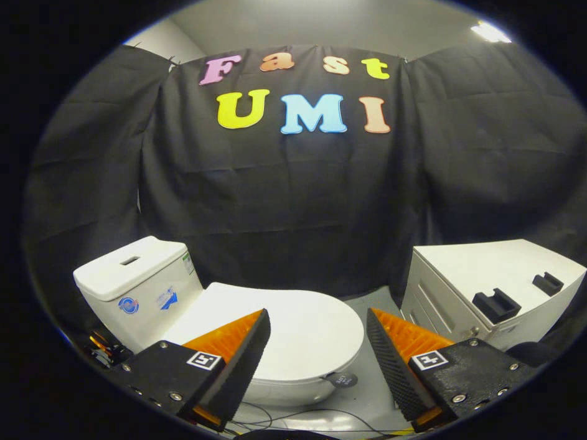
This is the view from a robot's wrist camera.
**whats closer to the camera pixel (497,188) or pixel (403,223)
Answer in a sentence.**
From the camera's viewpoint, the closer of pixel (497,188) and pixel (403,223) is pixel (497,188).

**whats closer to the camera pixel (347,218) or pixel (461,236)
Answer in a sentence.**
From the camera's viewpoint, the closer of pixel (347,218) and pixel (461,236) is pixel (461,236).

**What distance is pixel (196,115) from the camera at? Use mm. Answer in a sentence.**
From the viewpoint of this photo, pixel (196,115) is 1010 millimeters away.

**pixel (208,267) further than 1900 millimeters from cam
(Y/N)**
N

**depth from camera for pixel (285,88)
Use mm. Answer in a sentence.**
The z-distance from the camera to pixel (285,88) is 1019 millimeters.

